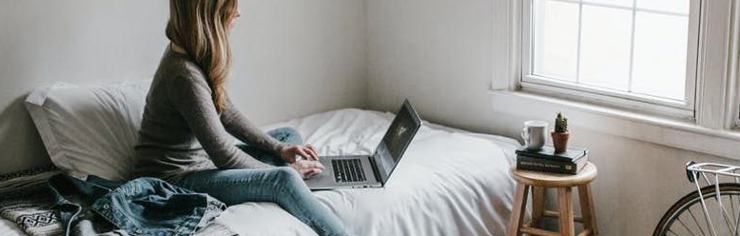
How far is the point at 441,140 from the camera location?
3.54 metres

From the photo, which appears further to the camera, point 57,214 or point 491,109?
point 491,109

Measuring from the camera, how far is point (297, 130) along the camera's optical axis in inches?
140

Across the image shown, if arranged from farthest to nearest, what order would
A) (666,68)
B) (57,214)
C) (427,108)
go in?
1. (427,108)
2. (666,68)
3. (57,214)

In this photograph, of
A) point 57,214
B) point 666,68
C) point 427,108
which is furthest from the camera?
point 427,108

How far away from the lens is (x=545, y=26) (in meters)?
3.58

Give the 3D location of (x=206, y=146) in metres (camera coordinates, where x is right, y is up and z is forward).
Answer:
(-0.49, -0.09, 2.93)

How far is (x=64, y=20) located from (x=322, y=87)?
1.21 meters

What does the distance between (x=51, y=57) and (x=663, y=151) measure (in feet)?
6.79

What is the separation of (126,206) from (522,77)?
5.43ft

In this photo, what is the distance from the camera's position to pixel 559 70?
11.7 ft

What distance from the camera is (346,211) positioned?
294 centimetres

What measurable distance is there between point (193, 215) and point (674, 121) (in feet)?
5.29

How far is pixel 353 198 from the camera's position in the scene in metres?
2.98

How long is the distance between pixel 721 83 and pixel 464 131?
1.07m

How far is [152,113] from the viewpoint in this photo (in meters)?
2.99

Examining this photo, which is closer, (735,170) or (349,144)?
(735,170)

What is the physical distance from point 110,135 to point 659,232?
1825 millimetres

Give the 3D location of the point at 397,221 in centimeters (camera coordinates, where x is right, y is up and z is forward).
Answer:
(9, -32, 301)

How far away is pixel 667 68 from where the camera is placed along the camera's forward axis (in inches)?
127

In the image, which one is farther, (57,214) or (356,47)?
(356,47)

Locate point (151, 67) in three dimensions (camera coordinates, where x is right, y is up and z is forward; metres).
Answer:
(-0.79, 0.18, 3.51)

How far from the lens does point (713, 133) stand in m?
3.03
